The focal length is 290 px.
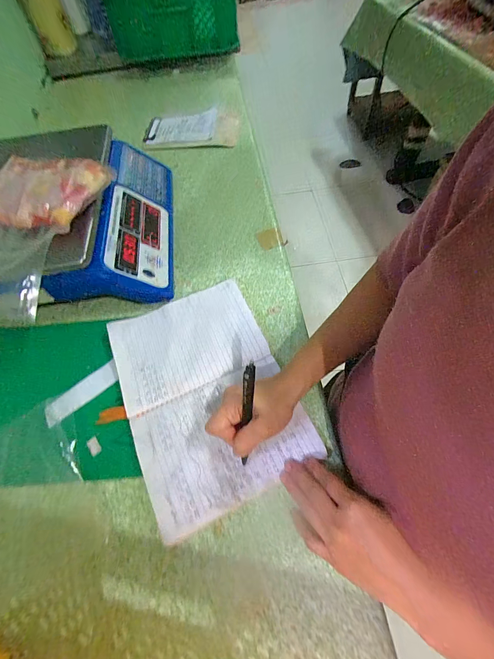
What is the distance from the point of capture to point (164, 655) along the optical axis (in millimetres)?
263

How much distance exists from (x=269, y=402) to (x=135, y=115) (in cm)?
143.8

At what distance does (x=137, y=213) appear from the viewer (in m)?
0.47

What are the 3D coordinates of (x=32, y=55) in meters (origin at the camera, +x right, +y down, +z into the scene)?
(-0.693, -0.881, 0.927)

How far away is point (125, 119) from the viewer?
1257 mm

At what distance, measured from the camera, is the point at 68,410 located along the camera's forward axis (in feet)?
1.24

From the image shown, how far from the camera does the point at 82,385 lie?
39.6cm

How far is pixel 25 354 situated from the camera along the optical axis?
0.43m

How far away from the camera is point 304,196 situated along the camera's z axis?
1.81 meters

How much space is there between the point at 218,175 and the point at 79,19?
3.086 ft

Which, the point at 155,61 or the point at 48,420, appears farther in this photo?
the point at 155,61

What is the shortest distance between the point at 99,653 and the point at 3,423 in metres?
0.28

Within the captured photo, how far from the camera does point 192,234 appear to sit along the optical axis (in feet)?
1.74

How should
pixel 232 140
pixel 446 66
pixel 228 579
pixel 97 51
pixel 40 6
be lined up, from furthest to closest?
pixel 446 66 > pixel 97 51 > pixel 40 6 > pixel 232 140 > pixel 228 579

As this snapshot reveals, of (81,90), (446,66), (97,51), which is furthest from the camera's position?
(446,66)

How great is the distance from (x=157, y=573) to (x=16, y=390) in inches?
11.92

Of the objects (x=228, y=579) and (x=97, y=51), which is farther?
(x=97, y=51)

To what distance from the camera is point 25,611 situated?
287mm

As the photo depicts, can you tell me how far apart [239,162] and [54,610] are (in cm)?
76.2

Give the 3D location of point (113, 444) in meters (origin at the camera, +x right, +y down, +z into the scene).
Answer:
(-0.169, 0.145, 0.363)

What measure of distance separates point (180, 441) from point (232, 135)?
0.67 m

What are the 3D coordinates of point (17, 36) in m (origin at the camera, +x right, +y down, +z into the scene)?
(-0.701, -0.894, 0.878)

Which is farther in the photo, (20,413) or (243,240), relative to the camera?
(243,240)
